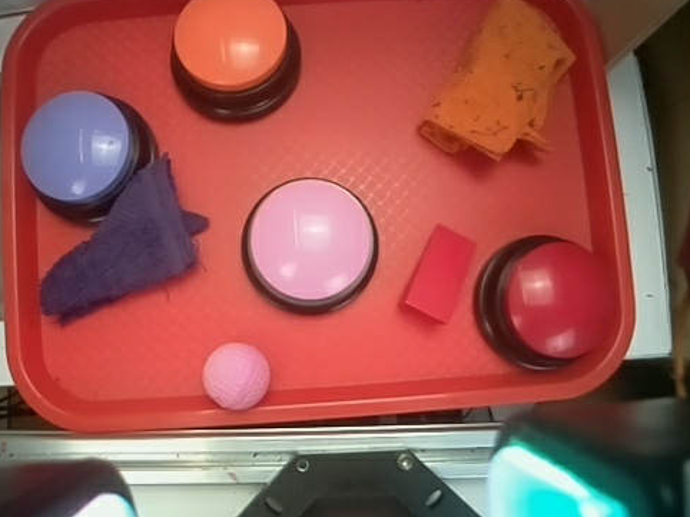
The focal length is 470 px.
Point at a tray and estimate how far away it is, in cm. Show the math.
Position in the image: (385, 36)
Edge pixels: (3, 213), (618, 176)
Apparent size = sqrt((618 - 3)^2 + (213 - 176)^2) = 616 px
Physical size: about 40.9 cm
Distance from the camera = focal length * physical size / apparent size = 470 * 40.9 / 616 = 31.2 cm
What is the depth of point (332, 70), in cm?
32.0
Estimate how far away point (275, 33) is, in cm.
28.8
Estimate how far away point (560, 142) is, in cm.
32.3
